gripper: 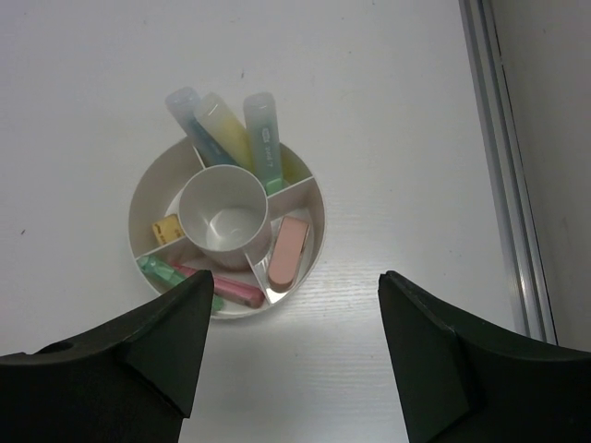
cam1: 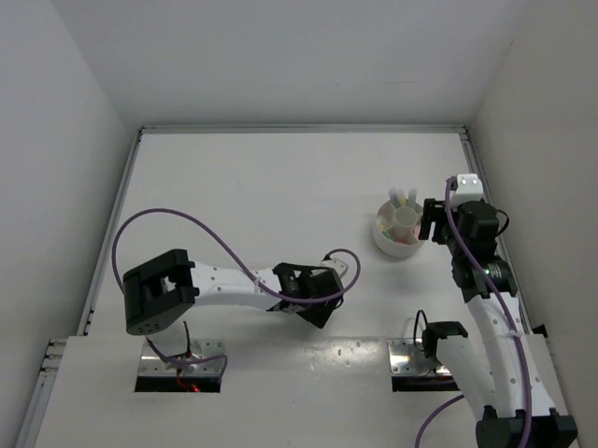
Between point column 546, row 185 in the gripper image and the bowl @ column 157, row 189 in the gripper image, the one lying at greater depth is point column 546, row 185 in the gripper image.
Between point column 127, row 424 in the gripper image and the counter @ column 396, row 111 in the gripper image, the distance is 15.8 inches.
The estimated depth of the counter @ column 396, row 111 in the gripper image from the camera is 16.1 inches.
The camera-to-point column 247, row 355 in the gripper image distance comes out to 13.1 inches.
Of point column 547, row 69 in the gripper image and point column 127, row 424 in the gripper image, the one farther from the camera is point column 547, row 69 in the gripper image.
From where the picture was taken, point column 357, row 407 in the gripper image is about 12.9 inches away.
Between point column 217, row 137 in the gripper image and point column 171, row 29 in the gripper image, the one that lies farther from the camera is point column 171, row 29 in the gripper image.
